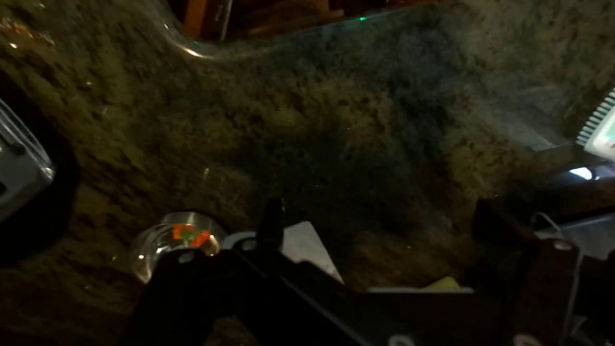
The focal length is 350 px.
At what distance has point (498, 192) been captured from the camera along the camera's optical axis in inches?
18.91

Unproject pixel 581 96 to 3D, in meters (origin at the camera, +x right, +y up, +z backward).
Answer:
(0.319, 0.092, -0.414)

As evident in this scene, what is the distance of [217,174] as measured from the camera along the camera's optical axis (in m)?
0.434

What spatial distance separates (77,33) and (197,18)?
0.115 meters

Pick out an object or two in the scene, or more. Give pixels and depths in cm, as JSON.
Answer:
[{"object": "toaster", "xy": [21, 168], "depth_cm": 36.7}, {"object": "bowl", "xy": [194, 222], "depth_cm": 44.2}]

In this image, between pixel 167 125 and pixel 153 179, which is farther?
pixel 153 179

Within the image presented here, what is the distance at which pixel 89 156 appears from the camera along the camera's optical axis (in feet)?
1.342

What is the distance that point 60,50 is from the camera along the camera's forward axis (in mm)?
349

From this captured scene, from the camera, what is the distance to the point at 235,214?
1.533ft

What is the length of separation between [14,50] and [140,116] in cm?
12.5

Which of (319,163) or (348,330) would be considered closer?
(348,330)

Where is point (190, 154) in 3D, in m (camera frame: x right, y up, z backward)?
(-0.141, 0.023, -0.418)

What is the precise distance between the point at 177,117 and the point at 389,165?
0.852 feet

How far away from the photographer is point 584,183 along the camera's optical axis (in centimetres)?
48.2

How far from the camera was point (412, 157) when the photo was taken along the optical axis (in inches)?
17.40

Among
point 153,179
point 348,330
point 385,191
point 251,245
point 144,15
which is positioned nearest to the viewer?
point 348,330

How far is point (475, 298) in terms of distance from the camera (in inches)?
3.70

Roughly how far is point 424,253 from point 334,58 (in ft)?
1.063
